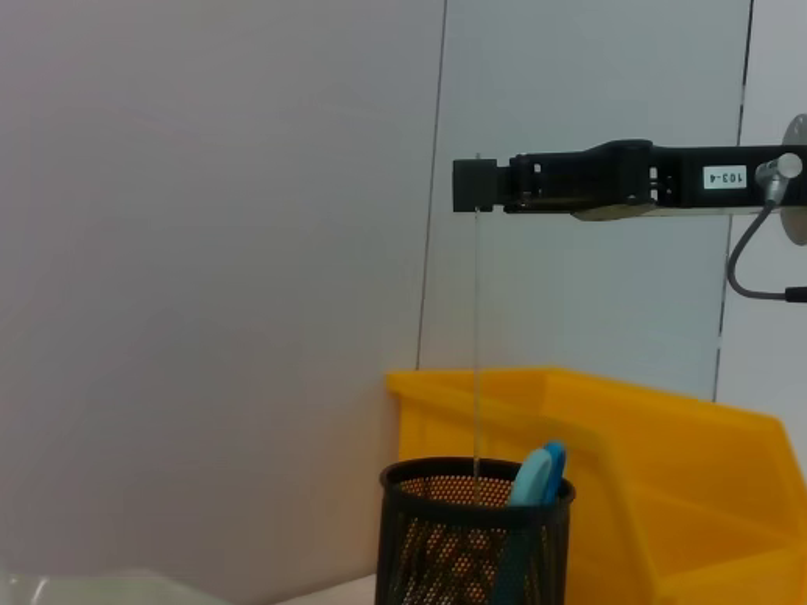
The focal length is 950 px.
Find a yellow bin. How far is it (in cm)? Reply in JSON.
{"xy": [697, 535], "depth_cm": 54.9}
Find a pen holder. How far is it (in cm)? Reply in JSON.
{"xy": [472, 566], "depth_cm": 36.4}
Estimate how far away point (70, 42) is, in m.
0.412
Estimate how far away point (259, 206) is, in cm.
49.3
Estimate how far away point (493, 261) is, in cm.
63.9
